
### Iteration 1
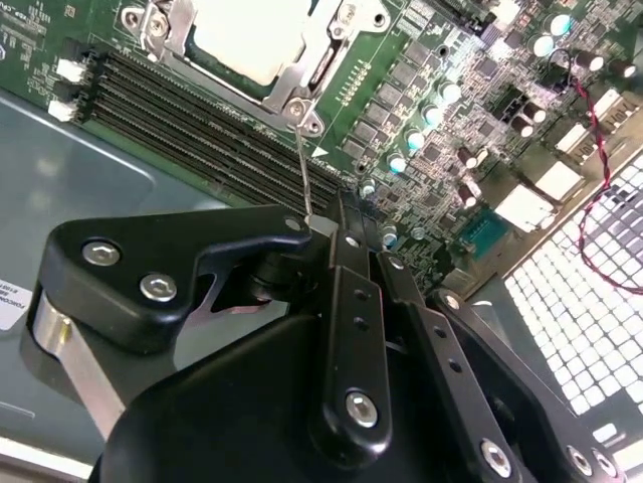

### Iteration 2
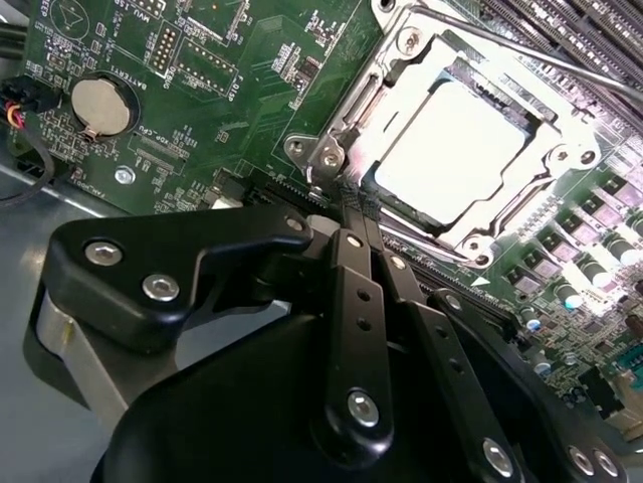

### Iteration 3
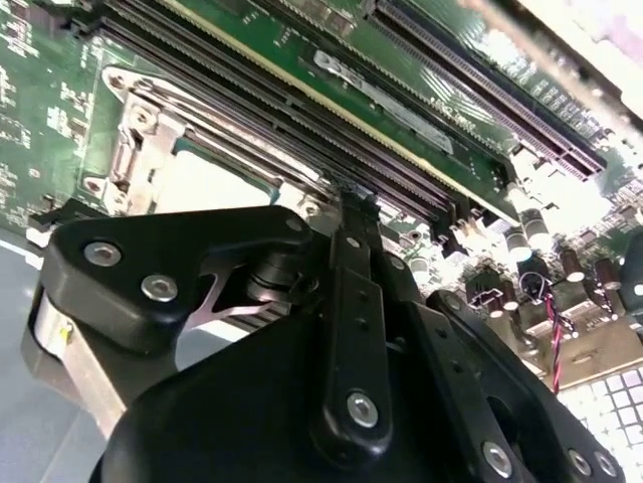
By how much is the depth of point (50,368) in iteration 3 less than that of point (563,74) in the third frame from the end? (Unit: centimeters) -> 8.9
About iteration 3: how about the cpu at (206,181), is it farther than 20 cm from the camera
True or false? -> false
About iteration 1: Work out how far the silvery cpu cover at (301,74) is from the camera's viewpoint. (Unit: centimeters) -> 18.0
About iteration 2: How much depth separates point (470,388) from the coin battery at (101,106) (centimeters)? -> 6.0
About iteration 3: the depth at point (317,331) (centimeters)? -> 8.4
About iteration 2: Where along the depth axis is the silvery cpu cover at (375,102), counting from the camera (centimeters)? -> 13.4
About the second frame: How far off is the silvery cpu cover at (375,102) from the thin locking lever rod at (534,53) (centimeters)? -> 5.4
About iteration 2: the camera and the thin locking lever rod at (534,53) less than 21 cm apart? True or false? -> true
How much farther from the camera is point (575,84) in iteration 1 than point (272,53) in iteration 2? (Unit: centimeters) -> 3.2
